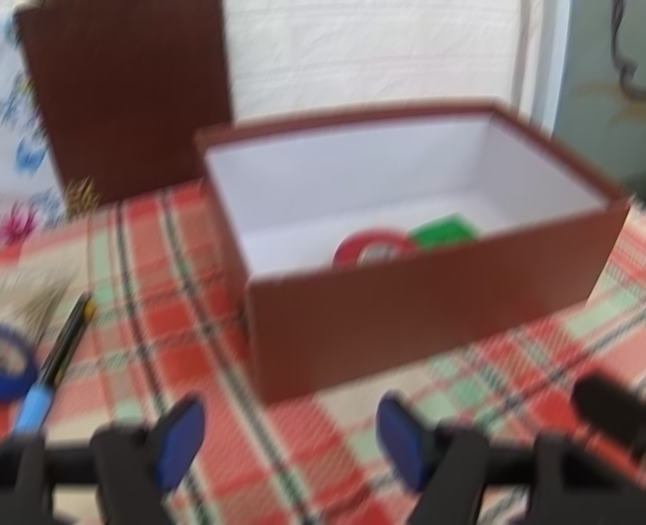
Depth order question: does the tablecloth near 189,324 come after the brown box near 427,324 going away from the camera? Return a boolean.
true
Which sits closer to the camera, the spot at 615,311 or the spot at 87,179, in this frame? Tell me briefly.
the spot at 615,311
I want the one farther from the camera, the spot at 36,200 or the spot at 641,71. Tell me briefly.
The spot at 641,71.
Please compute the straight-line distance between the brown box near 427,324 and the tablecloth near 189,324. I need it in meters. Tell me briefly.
Looks like 0.171 meters.
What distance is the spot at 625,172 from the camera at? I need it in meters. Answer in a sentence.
The depth is 0.962 meters.
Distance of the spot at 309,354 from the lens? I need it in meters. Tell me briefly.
0.251 meters or so.
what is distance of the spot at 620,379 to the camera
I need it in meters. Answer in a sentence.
The camera is 0.278 meters from the spot at 620,379.
